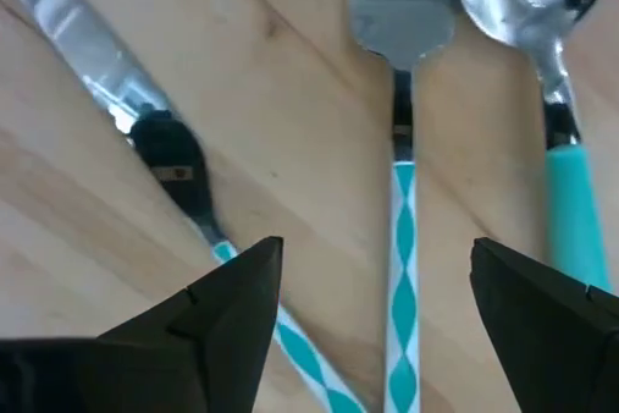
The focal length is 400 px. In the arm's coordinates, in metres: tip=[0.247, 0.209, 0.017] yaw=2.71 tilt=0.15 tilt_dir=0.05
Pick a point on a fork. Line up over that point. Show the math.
Fork: at (401, 218)
Where the gripper would land: (390, 217)
Gap right in the picture ≈ 0.004 m
Gap up in the picture ≈ -0.001 m
Picture right, in the arm's axes = (cos(yaw), sin(yaw)) = (cos(2.71), sin(2.71)) = (-0.908, 0.418)
Picture up, in the arm's axes = (-sin(yaw), cos(yaw)) = (-0.418, -0.908)
Move = gap right × picture right + gap up × picture up = 0.004 × (-0.908, 0.418) + (-0.001) × (-0.418, -0.908) = (-0.003, 0.003) m
Goal = tip + move = (0.247, 0.209) + (-0.003, 0.003) = (0.244, 0.212) m
Distance to move = √((-0.003)² + 0.003²) = 0.004 m
Lined up before moving (within 0.02 m)? 0.004 < 0.02, so yes
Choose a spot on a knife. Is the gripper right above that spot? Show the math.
Knife: at (142, 108)
Where the gripper would land: (390, 217)
Gap right in the picture ≈ -0.080 m
Gap up in the picture ≈ 0.035 m
Picture right, in the arm's axes = (cos(yaw), sin(yaw)) = (cos(2.71), sin(2.71)) = (-0.908, 0.418)
Picture up, in the arm's axes = (-sin(yaw), cos(yaw)) = (-0.418, -0.908)
Move = gap right × picture right + gap up × picture up = -0.080 × (-0.908, 0.418) + 0.035 × (-0.418, -0.908) = (0.058, -0.065) m
Goal = tip + move = (0.247, 0.209) + (0.058, -0.065) = (0.305, 0.144) m
Distance to move = √(0.058² + (-0.065)²) = 0.087 m
Lined up (within 0.02 m)? 0.087 ≥ 0.02, so no
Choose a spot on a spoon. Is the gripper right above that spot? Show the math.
Spoon: at (557, 108)
Where the gripper would land: (390, 217)
Gap right in the picture ≈ 0.047 m
Gap up in the picture ≈ 0.037 m
Picture right, in the arm's axes = (cos(yaw), sin(yaw)) = (cos(2.71), sin(2.71)) = (-0.908, 0.418)
Picture up, in the arm's axes = (-sin(yaw), cos(yaw)) = (-0.418, -0.908)
Move = gap right × picture right + gap up × picture up = 0.047 × (-0.908, 0.418) + 0.037 × (-0.418, -0.908) = (-0.058, -0.014) m
Goal = tip + move = (0.247, 0.209) + (-0.058, -0.014) = (0.189, 0.195) m
Distance to move = √((-0.058)² + (-0.014)²) = 0.060 m
Lined up (within 0.02 m)? 0.060 ≥ 0.02, so no
